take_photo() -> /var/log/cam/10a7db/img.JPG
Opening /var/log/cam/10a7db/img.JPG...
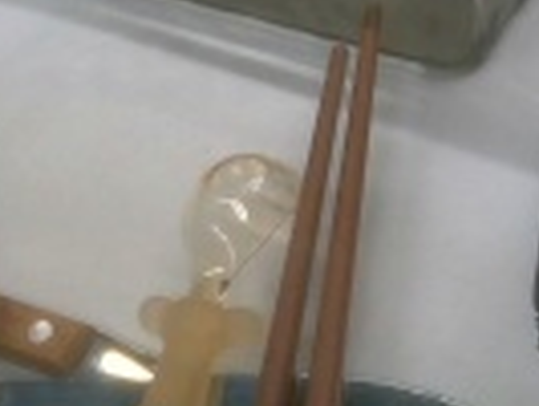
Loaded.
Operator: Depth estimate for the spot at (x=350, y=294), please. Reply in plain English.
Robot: From the lens, the spot at (x=350, y=294) is about 19.6 cm away.
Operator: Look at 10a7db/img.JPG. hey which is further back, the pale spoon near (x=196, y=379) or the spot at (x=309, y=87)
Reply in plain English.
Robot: For the pale spoon near (x=196, y=379) versus the spot at (x=309, y=87), the deeper object is the spot at (x=309, y=87).
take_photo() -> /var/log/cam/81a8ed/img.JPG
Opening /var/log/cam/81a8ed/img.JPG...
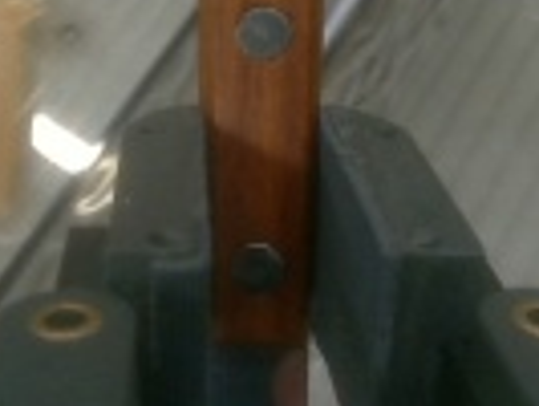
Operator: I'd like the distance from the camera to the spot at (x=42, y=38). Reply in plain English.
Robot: The distance between the camera and the spot at (x=42, y=38) comes out to 30.3 cm.
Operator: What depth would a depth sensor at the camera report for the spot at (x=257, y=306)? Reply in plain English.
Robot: From the lens, the spot at (x=257, y=306) is about 9.3 cm away.
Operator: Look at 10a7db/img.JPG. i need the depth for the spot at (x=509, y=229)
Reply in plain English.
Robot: The distance between the camera and the spot at (x=509, y=229) comes out to 21.8 cm.
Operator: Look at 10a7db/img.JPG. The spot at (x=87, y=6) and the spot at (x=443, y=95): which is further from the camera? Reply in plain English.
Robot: Out of the spot at (x=87, y=6) and the spot at (x=443, y=95), the one further from the camera is the spot at (x=87, y=6).
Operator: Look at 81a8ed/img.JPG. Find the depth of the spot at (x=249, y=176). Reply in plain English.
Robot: The camera sees the spot at (x=249, y=176) at a depth of 8.9 cm.
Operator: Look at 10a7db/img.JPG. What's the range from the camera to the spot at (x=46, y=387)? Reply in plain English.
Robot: The scene depth at the spot at (x=46, y=387) is 19.6 cm.
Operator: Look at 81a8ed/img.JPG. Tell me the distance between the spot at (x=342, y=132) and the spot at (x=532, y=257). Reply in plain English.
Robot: The real-world distance between the spot at (x=342, y=132) and the spot at (x=532, y=257) is approximately 18.2 cm.
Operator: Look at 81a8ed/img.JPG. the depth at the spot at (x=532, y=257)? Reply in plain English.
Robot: By my estimate, the spot at (x=532, y=257) is 25.8 cm from the camera.
